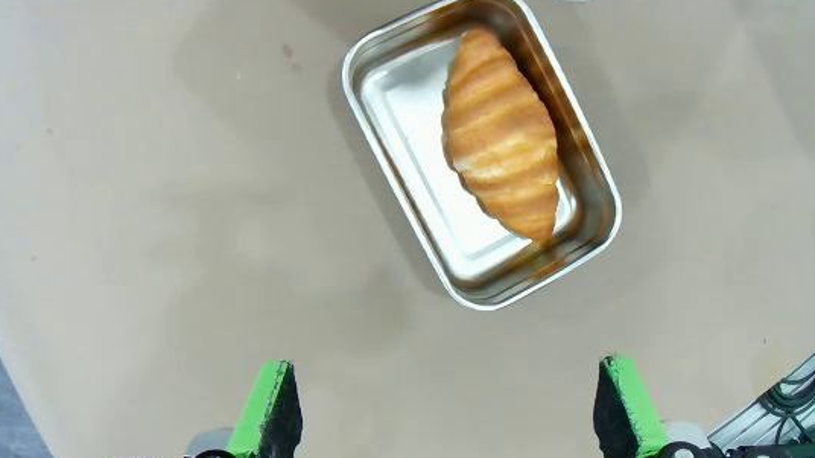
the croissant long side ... 123 mm
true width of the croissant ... 69 mm
